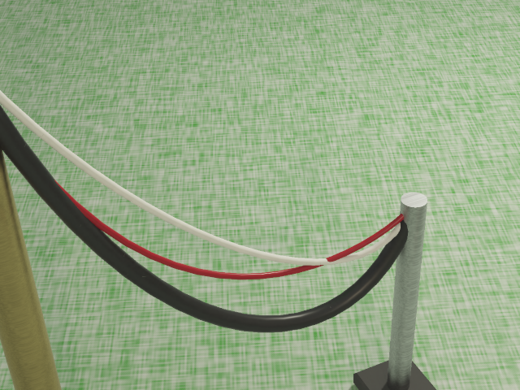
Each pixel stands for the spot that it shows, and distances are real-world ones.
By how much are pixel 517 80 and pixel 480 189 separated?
0.28m

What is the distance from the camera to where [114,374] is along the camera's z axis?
0.77 meters

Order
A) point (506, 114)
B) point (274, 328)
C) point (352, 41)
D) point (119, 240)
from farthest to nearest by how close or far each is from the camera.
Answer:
point (352, 41) → point (506, 114) → point (274, 328) → point (119, 240)

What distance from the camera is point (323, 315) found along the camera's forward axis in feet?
2.08

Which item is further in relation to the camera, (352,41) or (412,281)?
(352,41)

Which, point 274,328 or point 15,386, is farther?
point 274,328

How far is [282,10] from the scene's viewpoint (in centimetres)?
142.3

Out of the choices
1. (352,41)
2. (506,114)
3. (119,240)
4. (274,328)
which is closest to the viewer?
(119,240)

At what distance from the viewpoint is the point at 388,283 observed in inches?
33.89

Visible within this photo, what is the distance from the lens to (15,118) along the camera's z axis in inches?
45.63

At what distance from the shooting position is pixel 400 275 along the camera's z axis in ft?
2.14

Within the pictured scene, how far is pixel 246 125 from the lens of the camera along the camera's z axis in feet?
3.68

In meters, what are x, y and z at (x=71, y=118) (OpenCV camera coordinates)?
(-0.254, -0.104, 1.154)

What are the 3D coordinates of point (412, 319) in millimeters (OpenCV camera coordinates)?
(121, 99, 678)

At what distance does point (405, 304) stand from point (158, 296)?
212mm

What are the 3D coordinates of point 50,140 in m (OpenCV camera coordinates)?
(-0.114, -0.030, 0.466)

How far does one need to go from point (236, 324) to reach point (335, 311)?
0.08 m

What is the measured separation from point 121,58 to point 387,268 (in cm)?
77.3

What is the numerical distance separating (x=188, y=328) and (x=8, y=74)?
2.041 ft

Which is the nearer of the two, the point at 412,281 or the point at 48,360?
the point at 48,360

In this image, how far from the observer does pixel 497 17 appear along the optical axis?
4.494ft

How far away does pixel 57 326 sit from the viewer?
0.83 m

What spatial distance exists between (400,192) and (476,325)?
224 millimetres
